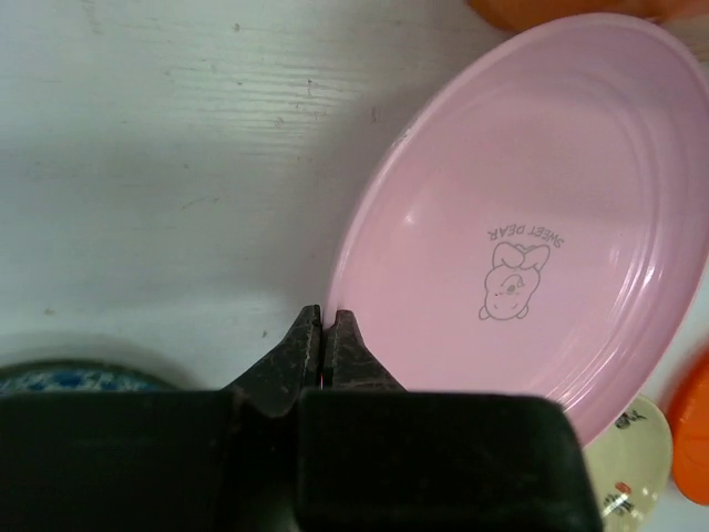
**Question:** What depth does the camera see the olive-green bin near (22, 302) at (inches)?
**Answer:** Not in the image.

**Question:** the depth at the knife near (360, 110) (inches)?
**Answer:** Not in view.

**Question:** Given 10 inches, is point (499, 128) nearer the camera than that? Answer yes or no.
**Answer:** Yes.

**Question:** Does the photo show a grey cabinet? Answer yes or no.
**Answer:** No.

**Question:** Give a pixel on a round pink plate, and its distance along the optical axis in inches.
**Answer:** (532, 222), 7.1 inches

**Question:** Could you estimate how far point (572, 273) is from the camera (inches)?
**Answer:** Around 7.9 inches.

